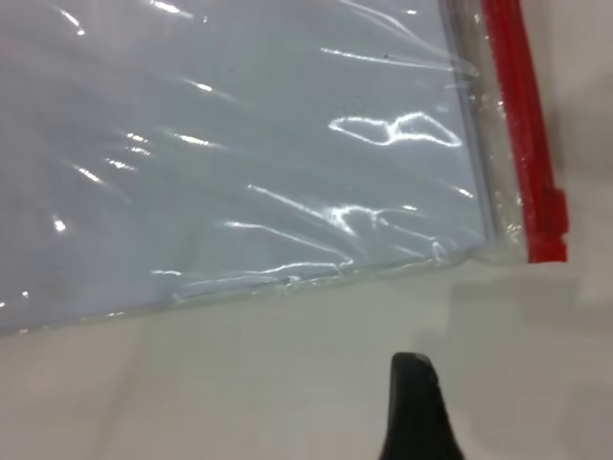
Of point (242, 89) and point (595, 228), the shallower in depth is point (595, 228).
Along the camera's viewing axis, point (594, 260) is 6.6 in out.
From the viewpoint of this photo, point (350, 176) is 7.6 in away.
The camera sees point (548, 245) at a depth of 6.8 in.
